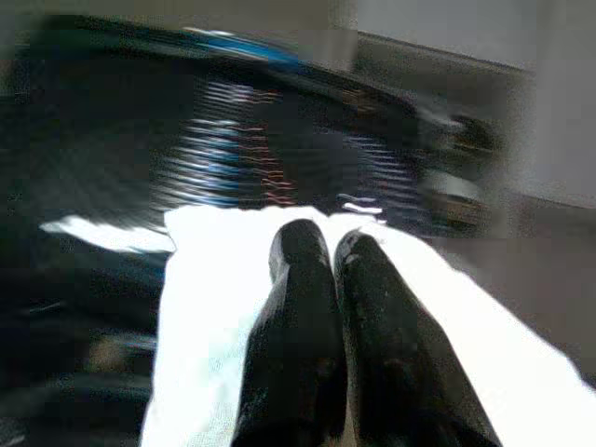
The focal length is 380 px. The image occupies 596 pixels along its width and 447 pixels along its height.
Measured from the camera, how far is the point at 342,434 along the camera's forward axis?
0.211 feet

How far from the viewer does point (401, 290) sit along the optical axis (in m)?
0.071

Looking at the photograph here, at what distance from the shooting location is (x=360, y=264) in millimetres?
77

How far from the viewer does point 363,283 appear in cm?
7.0

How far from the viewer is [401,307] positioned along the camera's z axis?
0.066 meters

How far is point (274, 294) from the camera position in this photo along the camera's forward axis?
0.070 meters

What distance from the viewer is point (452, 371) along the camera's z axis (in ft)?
0.198

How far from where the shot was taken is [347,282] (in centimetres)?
7.4

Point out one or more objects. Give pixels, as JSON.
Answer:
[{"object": "white cloth", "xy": [209, 298]}]
